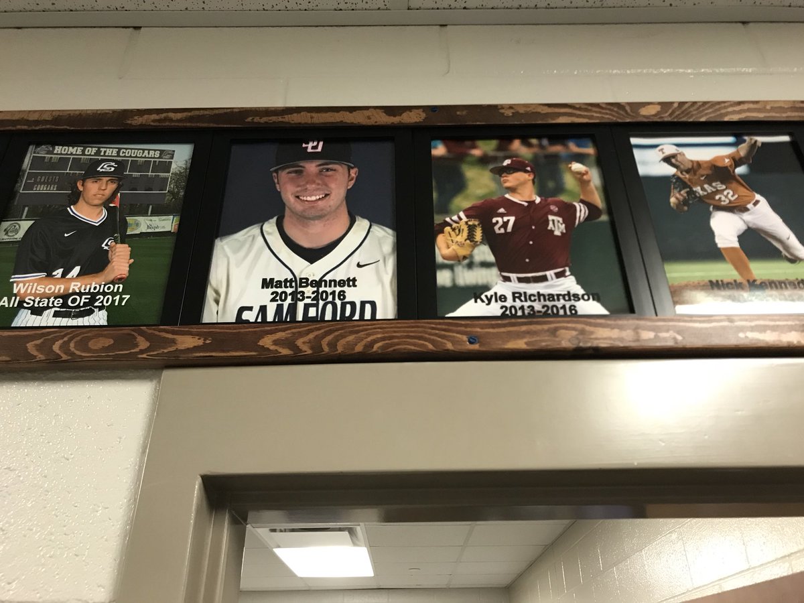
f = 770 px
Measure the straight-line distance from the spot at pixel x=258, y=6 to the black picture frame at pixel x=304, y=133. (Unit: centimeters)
Around 21.4 centimeters.
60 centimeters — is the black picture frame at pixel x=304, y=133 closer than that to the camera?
Nope.
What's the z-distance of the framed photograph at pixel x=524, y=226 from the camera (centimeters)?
It's 84.6 centimeters away.
